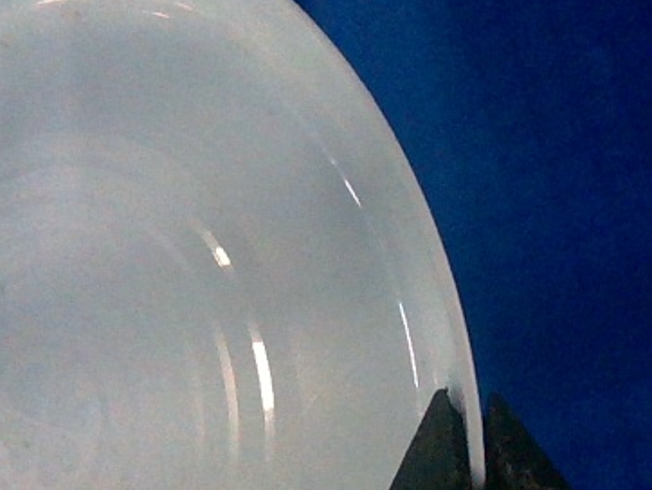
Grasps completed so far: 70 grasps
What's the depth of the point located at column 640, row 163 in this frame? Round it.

30 centimetres.

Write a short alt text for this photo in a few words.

Gripper at the rim of a whitish bowl

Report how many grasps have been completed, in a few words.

70 grasps

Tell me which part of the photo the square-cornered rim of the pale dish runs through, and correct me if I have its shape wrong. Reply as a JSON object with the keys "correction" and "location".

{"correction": "the rim is curved, not square-cornered", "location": "from the top middle down to the bottom right"}

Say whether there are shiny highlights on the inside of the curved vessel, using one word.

Yes

